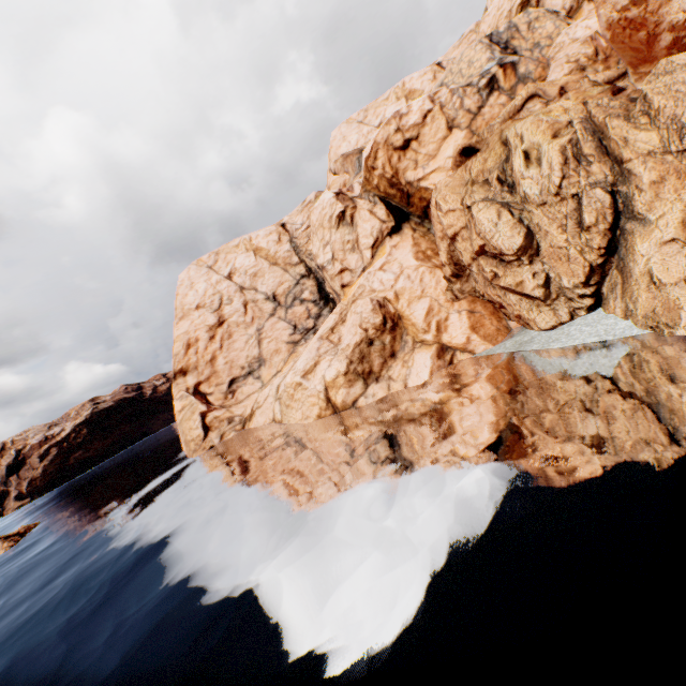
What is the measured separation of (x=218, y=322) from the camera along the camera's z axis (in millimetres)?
57062

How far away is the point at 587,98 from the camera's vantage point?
28500 millimetres

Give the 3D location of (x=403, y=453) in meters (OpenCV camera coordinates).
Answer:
(3.38, 6.19, 19.14)

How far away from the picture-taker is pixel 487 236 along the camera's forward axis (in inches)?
935

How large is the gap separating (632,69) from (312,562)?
136 ft

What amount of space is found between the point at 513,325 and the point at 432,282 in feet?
27.5

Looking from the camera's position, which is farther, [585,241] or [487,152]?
[487,152]

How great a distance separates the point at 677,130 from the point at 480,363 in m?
17.3

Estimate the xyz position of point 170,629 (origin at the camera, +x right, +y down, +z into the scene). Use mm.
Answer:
(-7265, 12108, 14484)

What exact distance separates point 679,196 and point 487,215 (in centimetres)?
958

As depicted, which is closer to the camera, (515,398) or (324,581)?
(324,581)

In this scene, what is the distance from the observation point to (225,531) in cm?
2055

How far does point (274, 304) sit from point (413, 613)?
50.4 metres

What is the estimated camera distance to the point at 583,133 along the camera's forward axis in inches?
854

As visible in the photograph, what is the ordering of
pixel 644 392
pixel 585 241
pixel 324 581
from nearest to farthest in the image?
pixel 324 581
pixel 644 392
pixel 585 241

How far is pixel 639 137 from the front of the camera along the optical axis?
1955 cm

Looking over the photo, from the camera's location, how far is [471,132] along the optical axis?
36375 millimetres

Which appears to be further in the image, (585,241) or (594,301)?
(594,301)

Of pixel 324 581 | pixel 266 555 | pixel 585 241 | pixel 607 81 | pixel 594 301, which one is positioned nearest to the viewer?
pixel 324 581

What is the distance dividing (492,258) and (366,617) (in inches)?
933

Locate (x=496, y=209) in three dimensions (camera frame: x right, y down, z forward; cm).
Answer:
(1054, -914, 2350)

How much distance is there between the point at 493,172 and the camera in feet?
86.4

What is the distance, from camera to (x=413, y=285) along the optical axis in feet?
112
